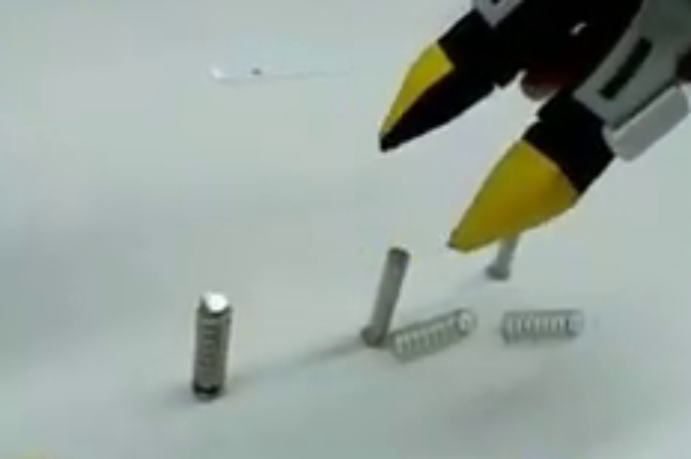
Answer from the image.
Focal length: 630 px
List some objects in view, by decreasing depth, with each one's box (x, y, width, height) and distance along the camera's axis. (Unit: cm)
1. metal spring: [500, 310, 84, 33], 34.8 cm
2. metal spring: [387, 310, 90, 51], 33.8 cm
3. metal spring: [191, 292, 41, 107], 26.2 cm

